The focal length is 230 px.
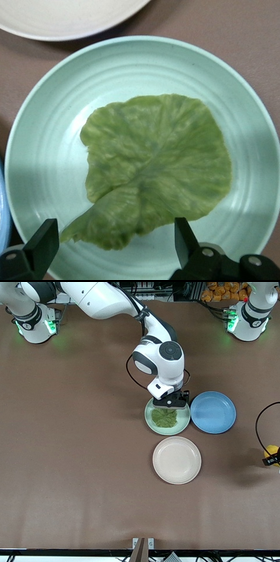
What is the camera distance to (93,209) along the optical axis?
16.7cm

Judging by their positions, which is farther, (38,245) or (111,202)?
(111,202)

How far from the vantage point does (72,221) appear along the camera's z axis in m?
0.178

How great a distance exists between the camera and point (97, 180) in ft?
0.574

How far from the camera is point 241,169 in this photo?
167 millimetres

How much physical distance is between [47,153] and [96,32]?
0.319 ft

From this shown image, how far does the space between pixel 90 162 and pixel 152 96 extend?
7.0 cm

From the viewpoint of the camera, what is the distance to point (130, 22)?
0.178 m

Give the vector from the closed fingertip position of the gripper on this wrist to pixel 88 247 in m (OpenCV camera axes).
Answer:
(-0.024, 0.025, 0.014)

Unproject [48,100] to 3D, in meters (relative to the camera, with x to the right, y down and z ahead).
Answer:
(-0.067, -0.029, 0.162)

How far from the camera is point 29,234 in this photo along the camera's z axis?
0.163 metres

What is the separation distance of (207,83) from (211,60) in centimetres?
1.8

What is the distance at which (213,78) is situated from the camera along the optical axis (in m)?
0.158

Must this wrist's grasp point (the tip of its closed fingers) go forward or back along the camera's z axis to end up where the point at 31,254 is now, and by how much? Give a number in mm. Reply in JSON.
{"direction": "back", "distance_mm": 51}

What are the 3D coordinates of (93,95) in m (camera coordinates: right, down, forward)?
(-0.036, -0.034, 0.173)

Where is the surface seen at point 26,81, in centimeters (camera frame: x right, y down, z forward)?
(-9.5, -4.9, 18.5)

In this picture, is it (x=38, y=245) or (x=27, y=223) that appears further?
(x=27, y=223)

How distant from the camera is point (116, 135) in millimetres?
170

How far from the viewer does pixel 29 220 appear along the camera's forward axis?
165 millimetres

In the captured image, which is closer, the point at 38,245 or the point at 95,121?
the point at 38,245

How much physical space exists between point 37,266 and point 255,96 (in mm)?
163

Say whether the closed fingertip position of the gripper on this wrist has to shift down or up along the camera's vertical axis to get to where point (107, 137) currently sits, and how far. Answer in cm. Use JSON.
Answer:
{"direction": "up", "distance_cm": 6.2}

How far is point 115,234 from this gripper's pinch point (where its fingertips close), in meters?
0.008

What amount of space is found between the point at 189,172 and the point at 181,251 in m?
0.057

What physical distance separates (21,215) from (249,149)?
17.2cm
